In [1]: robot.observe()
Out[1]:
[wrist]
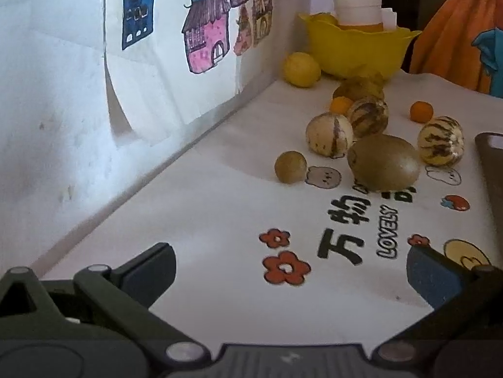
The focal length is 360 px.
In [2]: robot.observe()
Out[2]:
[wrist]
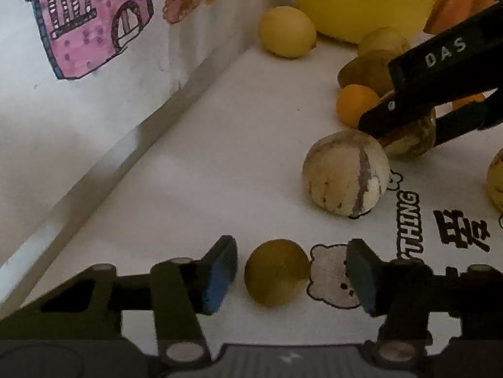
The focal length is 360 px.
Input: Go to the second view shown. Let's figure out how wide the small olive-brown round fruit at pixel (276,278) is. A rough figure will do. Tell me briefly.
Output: roughly 3 cm
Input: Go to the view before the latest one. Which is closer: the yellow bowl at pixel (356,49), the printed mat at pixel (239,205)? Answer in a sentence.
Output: That would be the printed mat.
